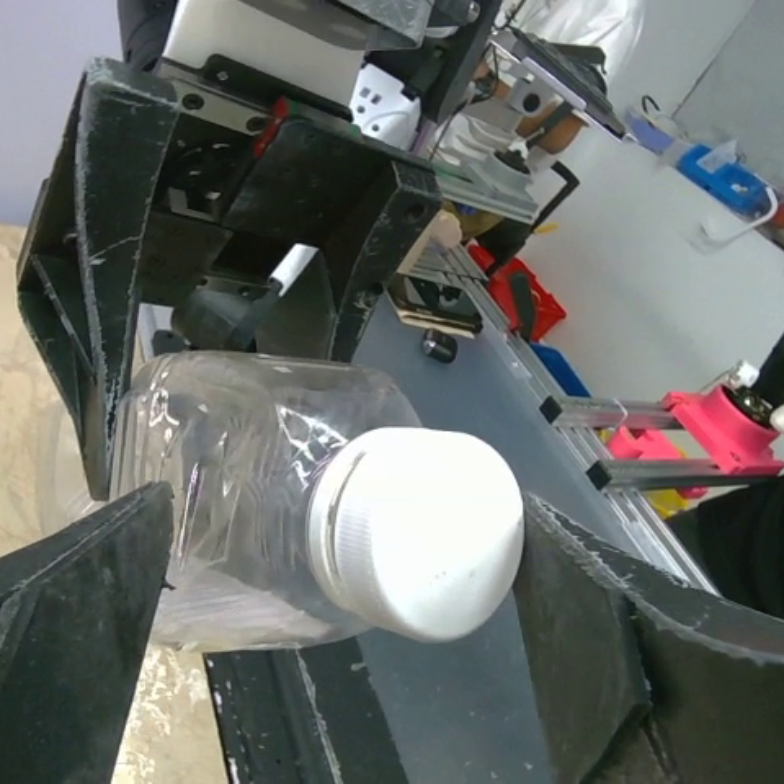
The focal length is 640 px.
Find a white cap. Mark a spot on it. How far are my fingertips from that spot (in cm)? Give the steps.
Where the fingertips would meet: at (336, 502), depth ≈ 14.8 cm
White cap: at (417, 510), depth ≈ 11.5 cm
Ahead = object depth - fingertip depth = 11.5 - 14.8 = -3.3 cm
Right of the fingertips ≈ 1.6 cm
Down from the fingertips ≈ -0.4 cm
Total distance = √(ahead² + right² + down²) = √((-3.3)² + 1.6² + (-0.4)²) = 3.7 cm
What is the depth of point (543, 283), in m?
2.89
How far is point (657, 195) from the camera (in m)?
2.48
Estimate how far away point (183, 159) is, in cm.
20.3
